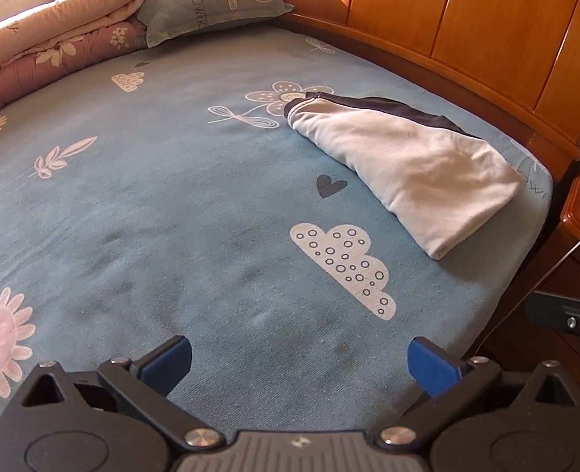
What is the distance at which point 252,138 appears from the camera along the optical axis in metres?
0.458

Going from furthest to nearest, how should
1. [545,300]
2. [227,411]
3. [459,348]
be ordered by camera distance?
[459,348] → [227,411] → [545,300]

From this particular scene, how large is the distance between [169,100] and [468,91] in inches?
23.51

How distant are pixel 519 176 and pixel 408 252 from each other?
224mm

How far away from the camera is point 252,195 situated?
1.239ft

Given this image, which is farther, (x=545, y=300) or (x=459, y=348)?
(x=459, y=348)

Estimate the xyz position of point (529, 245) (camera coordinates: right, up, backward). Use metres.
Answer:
(0.324, -0.006, -0.368)

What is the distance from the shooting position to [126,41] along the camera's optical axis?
73.7 centimetres

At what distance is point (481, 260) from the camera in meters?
0.339

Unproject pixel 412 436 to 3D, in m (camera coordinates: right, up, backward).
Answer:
(0.026, -0.042, -0.057)

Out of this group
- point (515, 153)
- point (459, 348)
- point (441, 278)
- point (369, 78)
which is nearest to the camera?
point (459, 348)

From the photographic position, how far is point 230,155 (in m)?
0.427

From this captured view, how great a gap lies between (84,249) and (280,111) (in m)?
0.363

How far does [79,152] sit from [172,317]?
1.115 feet

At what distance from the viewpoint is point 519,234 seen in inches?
14.70

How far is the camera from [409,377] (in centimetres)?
25.1

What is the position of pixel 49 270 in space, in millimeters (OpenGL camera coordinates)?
(-261, -32, -291)

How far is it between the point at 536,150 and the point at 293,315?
0.604 metres

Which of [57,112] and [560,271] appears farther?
[57,112]

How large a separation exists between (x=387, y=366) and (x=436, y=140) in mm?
311

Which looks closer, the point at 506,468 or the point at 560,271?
the point at 506,468

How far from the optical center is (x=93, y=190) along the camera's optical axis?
0.376 metres

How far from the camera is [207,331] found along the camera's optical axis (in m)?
0.265
